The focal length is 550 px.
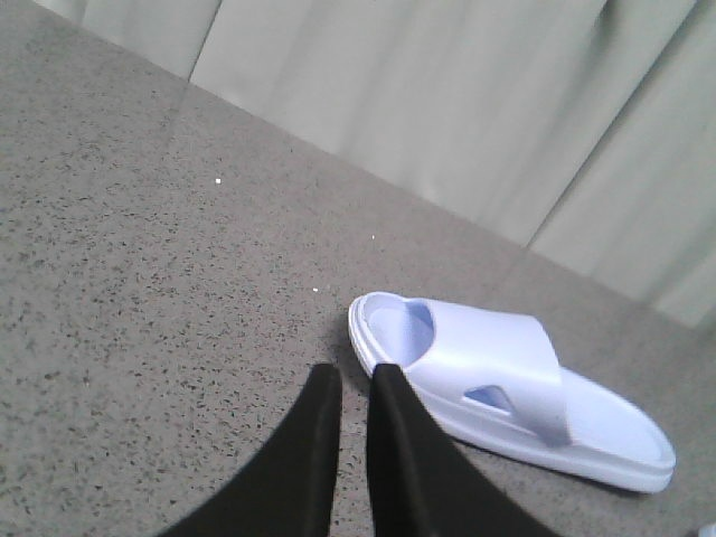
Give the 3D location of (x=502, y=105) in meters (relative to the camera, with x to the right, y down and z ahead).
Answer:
(0.158, -0.154, 0.608)

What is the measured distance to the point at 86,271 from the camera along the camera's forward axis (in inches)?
11.65

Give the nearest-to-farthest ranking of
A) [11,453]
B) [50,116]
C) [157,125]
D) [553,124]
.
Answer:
[11,453] → [50,116] → [157,125] → [553,124]

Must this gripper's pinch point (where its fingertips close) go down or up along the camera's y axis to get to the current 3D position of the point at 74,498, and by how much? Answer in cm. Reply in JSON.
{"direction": "down", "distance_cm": 5.8}

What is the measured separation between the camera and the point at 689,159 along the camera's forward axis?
2.053 feet

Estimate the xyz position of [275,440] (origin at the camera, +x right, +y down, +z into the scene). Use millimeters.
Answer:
(-12, 29, 82)

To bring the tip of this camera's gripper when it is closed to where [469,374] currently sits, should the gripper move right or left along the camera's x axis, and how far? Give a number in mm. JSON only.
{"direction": "right", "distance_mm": 63}

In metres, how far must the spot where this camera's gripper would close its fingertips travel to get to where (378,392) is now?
0.019

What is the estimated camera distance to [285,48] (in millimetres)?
578

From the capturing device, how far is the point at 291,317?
34.7 cm

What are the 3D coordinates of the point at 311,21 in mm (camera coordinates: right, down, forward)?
(-48, -229, 566)

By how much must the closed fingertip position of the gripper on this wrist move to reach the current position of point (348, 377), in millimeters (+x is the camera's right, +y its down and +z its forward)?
(-6, 44, 209)

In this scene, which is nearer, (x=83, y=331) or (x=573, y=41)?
(x=83, y=331)

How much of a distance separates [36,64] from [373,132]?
32.9cm

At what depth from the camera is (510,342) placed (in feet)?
1.103

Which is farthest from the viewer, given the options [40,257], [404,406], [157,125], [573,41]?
[573,41]

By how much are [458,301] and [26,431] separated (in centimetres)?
33.8

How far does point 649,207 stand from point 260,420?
0.565 meters

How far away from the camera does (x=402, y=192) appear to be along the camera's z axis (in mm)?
633

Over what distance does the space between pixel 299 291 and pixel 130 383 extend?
0.462 ft

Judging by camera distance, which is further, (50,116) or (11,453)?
(50,116)

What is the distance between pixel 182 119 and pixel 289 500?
49.4cm

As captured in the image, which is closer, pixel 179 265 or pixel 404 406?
pixel 404 406

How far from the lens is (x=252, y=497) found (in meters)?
0.068

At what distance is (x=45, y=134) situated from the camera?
1.257ft

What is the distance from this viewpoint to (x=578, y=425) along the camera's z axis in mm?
348
